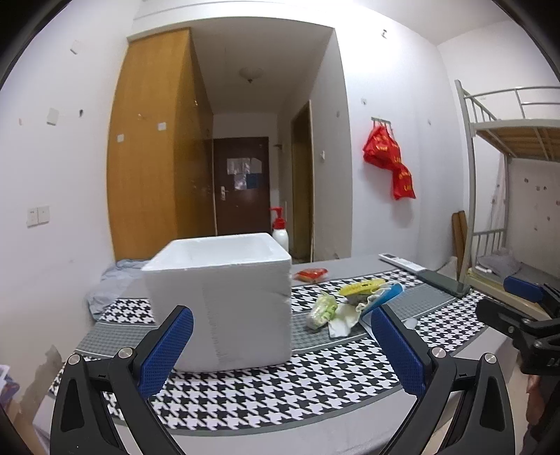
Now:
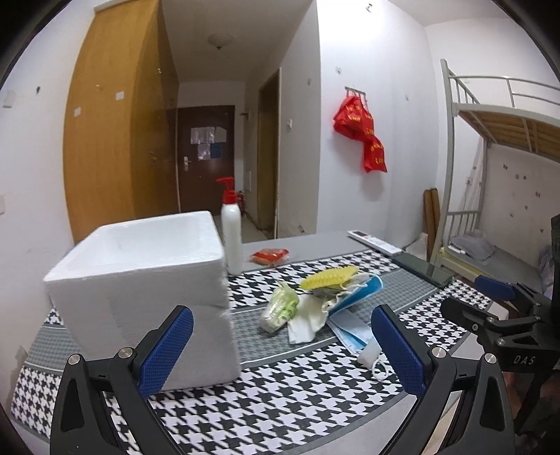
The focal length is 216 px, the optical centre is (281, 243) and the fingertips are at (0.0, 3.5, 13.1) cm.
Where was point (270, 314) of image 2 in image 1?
[315, 314]
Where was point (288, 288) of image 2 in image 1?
[329, 295]
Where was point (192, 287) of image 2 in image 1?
[268, 278]
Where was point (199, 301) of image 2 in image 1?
[271, 290]
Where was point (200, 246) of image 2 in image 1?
[272, 253]
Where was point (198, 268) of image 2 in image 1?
[274, 265]
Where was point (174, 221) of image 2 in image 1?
[239, 239]
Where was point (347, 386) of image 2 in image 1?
[376, 368]
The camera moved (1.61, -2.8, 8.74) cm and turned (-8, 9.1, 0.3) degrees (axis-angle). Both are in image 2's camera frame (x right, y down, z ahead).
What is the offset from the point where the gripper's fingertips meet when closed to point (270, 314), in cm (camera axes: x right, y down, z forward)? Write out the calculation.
Same point in image 1: (315, 314)
Lens distortion: small
Corrected for the turn = (315, 314) rotated by (8, -9.1, -0.3) degrees = (280, 281)
Disparity in y = 281 - 314 = -33 px
Pixels from centre = 281 - 243 = 38 px
Depth = (focal length × move down - pixels from centre × move ahead) / disparity = (216 × (-2.8) - 38 × 8.74) / (-33) = (-604.8 - 332.12) / (-33) = -936.92 / (-33) = 28.4 cm
Right of the camera ≈ -1.5 cm
Down from the camera ≈ 9.7 cm
From the fingertips = (right, down, depth) - fingertips = (-1.5, 9.7, 28.4) - (0.0, 3.5, 13.1) = (-1.5, 6.2, 15.3) cm
If I closed now, would that point be between the fingertips? no
